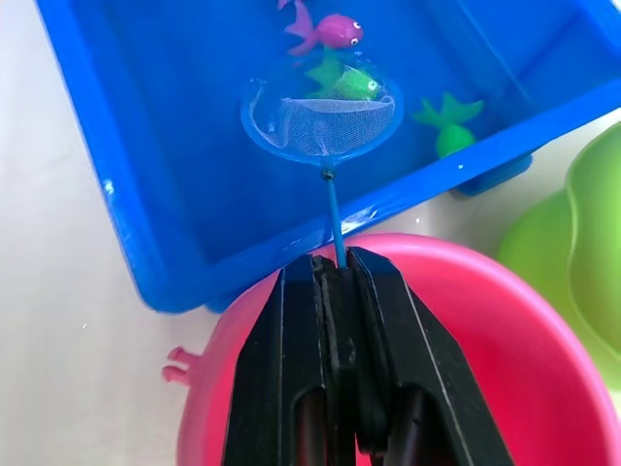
In this photo, of point (452, 206) and point (61, 40), the more distant one is point (452, 206).
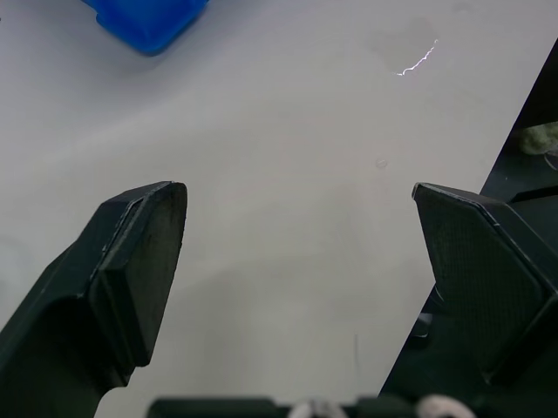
In this photo, of point (180, 180) and point (479, 346), the more distant one is point (180, 180).
